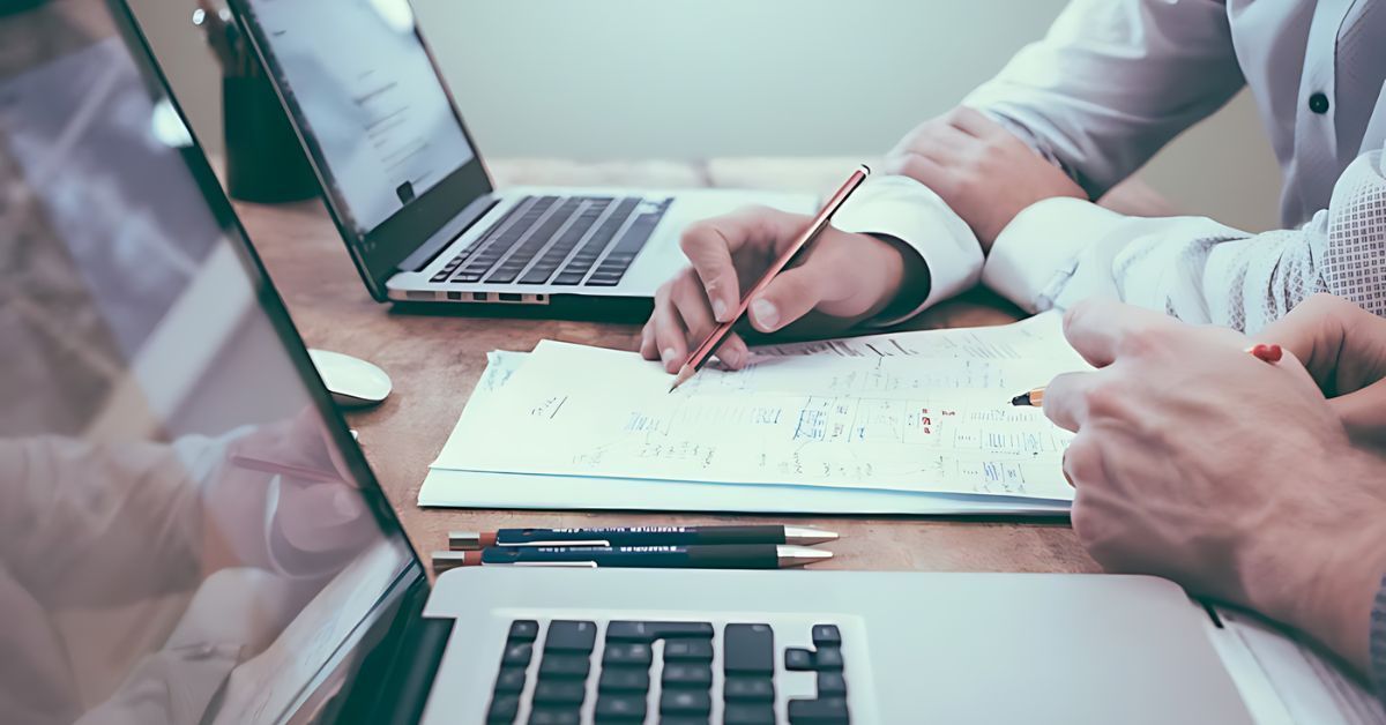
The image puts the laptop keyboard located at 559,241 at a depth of 84.5 cm.
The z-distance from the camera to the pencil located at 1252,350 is 52.9 cm.
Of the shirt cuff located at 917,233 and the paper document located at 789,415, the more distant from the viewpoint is the shirt cuff.
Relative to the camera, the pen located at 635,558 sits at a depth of 51.3 cm.
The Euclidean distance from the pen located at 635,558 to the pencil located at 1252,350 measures 24.3 cm.
